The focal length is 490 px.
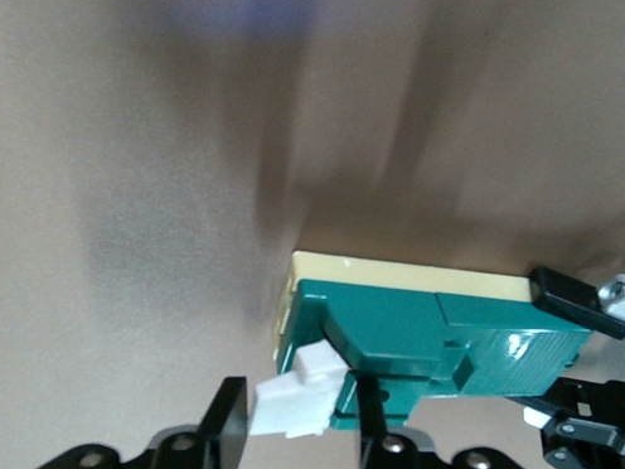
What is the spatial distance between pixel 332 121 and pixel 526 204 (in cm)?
8.2

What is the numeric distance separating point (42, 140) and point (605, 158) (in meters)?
0.187

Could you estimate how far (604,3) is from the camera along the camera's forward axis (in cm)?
13.8

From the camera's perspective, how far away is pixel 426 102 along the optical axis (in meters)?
0.151

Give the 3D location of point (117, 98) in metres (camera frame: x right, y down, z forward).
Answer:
(-0.055, -0.039, 0.140)

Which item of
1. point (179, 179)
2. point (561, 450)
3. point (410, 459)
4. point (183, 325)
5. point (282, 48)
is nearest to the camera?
point (410, 459)

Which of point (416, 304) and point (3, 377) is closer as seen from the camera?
point (416, 304)

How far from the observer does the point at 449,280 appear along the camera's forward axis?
0.186 metres

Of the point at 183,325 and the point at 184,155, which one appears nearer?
the point at 184,155

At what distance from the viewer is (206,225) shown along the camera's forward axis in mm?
168

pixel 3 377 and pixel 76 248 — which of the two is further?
pixel 3 377

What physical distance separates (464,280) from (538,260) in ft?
0.116

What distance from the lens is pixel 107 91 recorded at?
13.9 cm

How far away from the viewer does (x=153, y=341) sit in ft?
0.647

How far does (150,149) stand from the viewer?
0.150 metres

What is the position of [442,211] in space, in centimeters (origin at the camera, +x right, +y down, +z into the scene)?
(4.8, -0.9, 17.6)

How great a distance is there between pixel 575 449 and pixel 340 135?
0.182 metres

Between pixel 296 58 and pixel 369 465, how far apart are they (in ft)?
0.354

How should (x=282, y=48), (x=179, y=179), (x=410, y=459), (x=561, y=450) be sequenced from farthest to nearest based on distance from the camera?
(x=561, y=450)
(x=179, y=179)
(x=282, y=48)
(x=410, y=459)

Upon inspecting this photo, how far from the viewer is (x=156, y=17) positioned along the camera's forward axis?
129 millimetres

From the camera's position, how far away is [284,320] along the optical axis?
0.180m

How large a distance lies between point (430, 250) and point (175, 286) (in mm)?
97

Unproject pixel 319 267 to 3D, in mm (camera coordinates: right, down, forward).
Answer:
(3, 12, 175)
